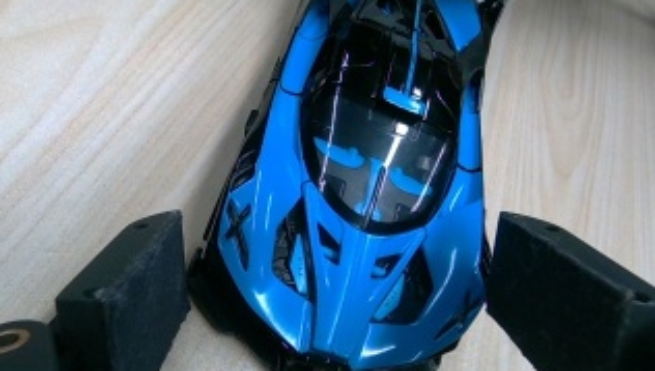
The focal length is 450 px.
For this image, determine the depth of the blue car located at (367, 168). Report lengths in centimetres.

11.3

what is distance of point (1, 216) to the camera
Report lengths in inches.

3.8

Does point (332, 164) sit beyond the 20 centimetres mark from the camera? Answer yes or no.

no

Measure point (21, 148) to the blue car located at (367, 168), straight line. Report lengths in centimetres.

8.5

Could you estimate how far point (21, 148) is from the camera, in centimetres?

10.6

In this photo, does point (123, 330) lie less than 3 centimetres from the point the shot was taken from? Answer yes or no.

no

